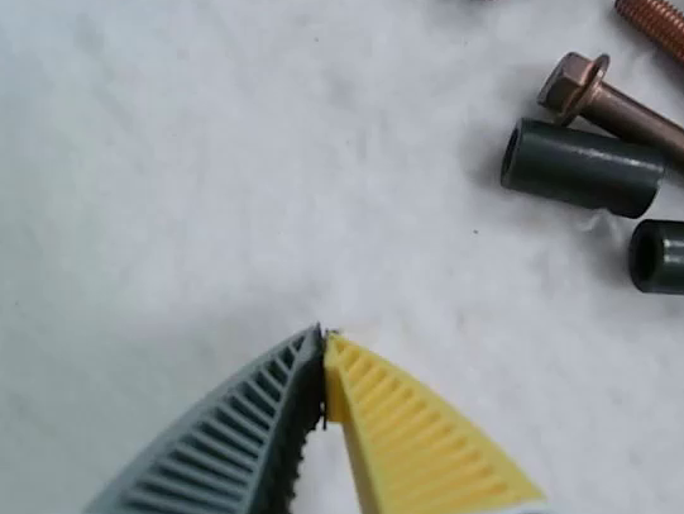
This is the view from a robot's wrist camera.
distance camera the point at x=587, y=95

0.137 m

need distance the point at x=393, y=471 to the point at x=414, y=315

0.058 m

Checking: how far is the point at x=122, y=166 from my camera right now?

0.156 m

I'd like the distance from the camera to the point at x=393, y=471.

0.090 m

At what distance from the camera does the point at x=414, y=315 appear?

0.144 m

